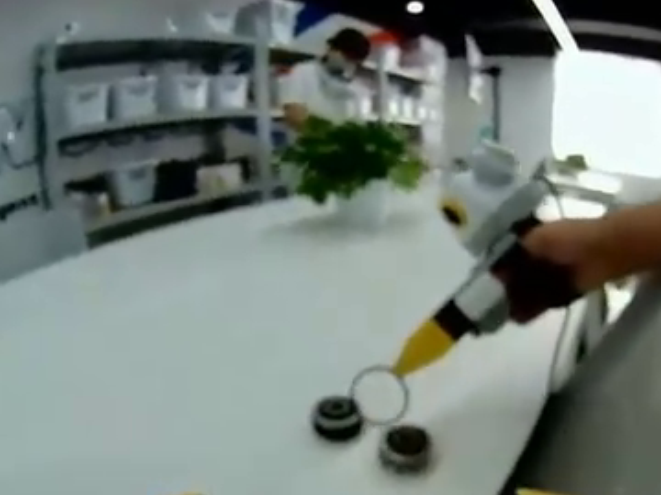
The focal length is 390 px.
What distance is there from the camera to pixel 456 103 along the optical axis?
4.981 meters

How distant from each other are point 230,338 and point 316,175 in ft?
2.014

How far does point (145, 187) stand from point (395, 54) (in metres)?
2.770

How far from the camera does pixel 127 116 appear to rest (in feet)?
6.330

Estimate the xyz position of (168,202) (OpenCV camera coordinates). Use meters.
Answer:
(-0.991, -0.305, 2.244)

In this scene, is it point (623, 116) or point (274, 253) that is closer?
point (274, 253)

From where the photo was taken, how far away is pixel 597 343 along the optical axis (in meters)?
0.308

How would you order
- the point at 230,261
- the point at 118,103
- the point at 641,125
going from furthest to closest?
the point at 641,125, the point at 118,103, the point at 230,261

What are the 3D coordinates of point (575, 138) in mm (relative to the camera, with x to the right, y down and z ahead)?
(3151, -1588, 4275)

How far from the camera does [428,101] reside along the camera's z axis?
4400 mm

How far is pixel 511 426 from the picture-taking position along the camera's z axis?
0.285 metres

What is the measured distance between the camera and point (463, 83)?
191.90 inches

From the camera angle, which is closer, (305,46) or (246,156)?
(305,46)

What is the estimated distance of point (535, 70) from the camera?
447.3 centimetres

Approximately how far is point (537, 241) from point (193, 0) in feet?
10.732

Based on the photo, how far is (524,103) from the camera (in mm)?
4669

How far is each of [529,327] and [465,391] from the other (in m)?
0.179
